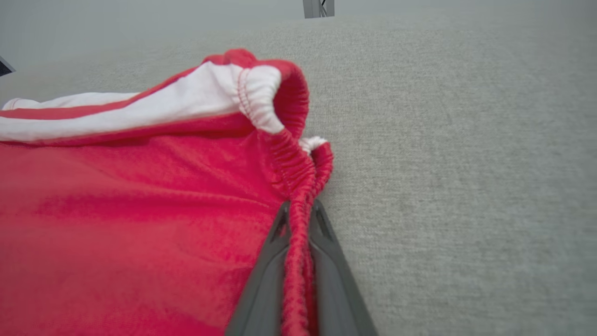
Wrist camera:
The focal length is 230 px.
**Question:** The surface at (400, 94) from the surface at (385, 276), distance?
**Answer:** approx 10.9cm

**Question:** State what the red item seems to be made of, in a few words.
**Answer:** Soft, stretchy fabric

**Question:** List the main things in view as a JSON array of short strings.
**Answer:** ["red and white garment", "dark gripper jaws", "grey surface"]

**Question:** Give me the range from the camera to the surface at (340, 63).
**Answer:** About 17.1cm from the camera.

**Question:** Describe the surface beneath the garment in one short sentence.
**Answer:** The surface is flat, grey and finely textured, like woven fabric.

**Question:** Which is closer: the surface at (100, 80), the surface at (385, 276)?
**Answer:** That would be the surface at (385, 276).

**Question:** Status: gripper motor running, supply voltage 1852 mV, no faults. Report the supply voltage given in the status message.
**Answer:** 1852 mV

